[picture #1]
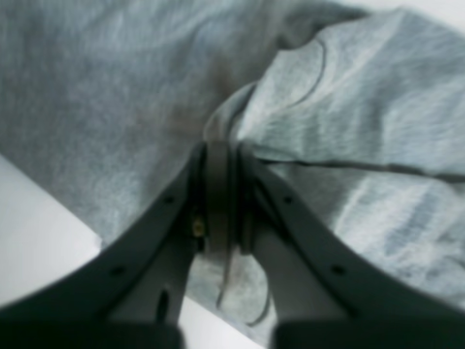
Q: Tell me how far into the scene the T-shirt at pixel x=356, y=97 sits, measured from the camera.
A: Looks like 20.6 cm.
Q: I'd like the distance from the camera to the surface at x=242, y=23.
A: About 21.2 cm from the camera.
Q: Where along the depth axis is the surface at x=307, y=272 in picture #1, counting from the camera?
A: Close to 5.9 cm.
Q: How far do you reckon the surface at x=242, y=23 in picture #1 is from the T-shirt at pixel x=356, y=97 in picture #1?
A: Estimated: 10.7 cm.
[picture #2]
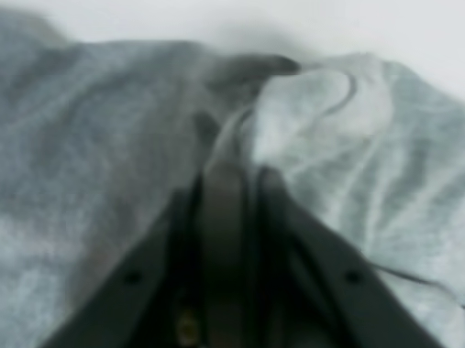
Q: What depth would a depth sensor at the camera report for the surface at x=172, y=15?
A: About 30.2 cm from the camera.
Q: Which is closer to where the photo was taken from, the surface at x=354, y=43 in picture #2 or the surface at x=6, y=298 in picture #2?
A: The surface at x=6, y=298 in picture #2 is closer to the camera.
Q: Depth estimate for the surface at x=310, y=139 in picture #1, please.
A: Estimated at 20.4 cm.
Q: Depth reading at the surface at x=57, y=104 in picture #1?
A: 19.1 cm, roughly.
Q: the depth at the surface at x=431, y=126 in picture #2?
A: I'd say 30.2 cm.
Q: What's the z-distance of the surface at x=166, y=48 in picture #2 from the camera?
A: It's 29.0 cm away.
